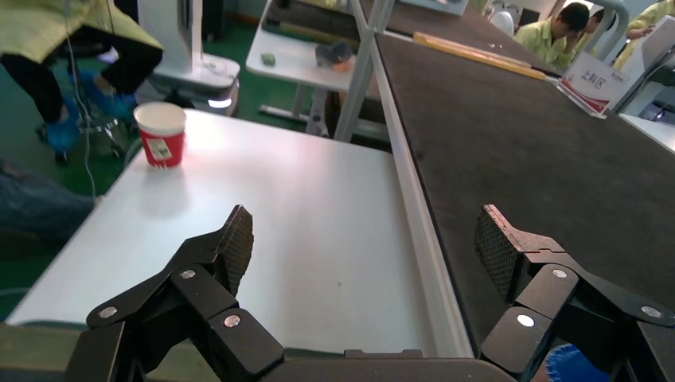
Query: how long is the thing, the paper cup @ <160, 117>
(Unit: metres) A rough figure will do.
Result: 0.13
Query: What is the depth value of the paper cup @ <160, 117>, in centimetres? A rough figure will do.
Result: 63
